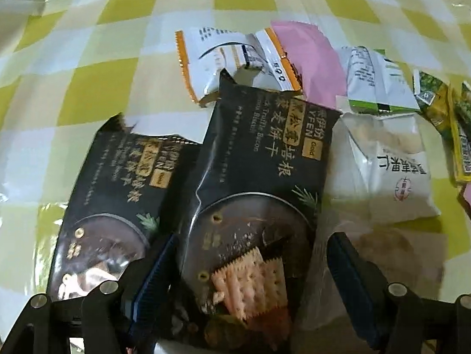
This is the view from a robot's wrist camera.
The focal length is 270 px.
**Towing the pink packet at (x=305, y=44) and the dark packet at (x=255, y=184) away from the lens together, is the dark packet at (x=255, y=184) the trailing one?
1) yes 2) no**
1

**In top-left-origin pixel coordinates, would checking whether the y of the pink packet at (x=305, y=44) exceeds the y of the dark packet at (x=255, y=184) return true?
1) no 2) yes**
1

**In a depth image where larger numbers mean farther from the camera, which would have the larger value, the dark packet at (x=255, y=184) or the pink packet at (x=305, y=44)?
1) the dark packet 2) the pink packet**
2

